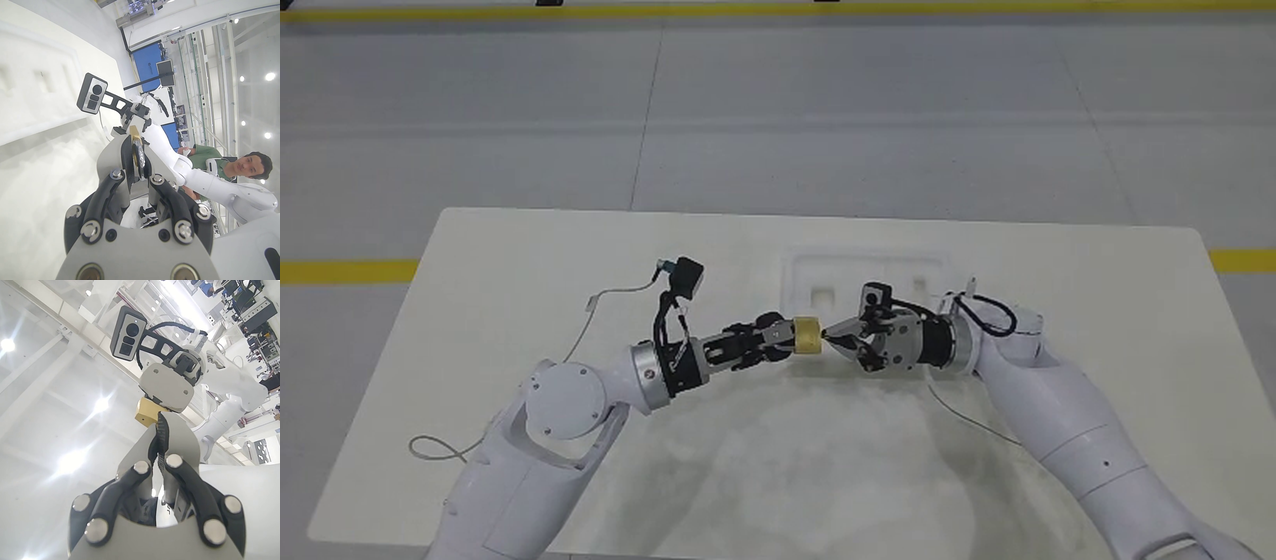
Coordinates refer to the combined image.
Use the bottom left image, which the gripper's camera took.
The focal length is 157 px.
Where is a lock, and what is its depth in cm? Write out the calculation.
Pixel: (145, 413)
Edge pixels: (143, 425), (155, 403)
Span in the image = sqrt((155 - 143)^2 + (425 - 403)^2) = 25 px
Real span: about 2.4 cm
Distance from the camera = focal length * real span / span in the image = 157 * 2.4 / 25 = 15.1 cm
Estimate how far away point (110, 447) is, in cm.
424.5
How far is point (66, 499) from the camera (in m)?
3.538
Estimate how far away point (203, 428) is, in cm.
59.5
